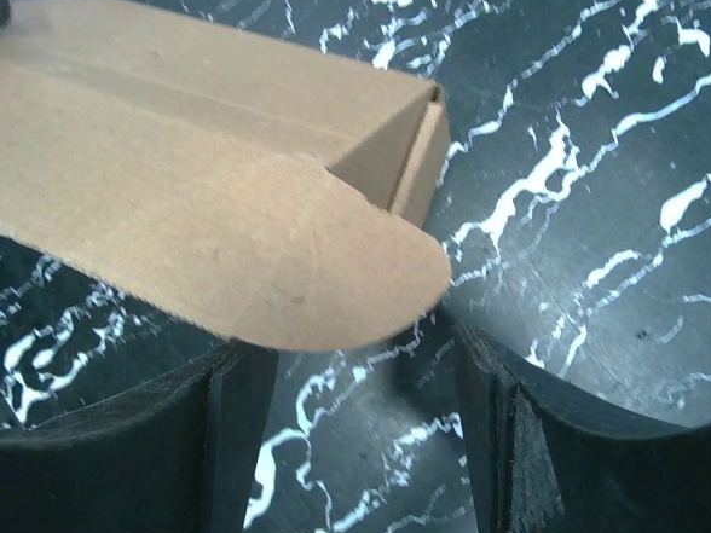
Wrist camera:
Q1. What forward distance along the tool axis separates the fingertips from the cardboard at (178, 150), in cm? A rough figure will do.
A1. approximately 2 cm

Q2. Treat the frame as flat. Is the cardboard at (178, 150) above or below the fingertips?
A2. above

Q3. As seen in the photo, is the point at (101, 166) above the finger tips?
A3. yes

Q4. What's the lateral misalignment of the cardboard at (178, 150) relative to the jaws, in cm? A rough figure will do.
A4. left by 5 cm

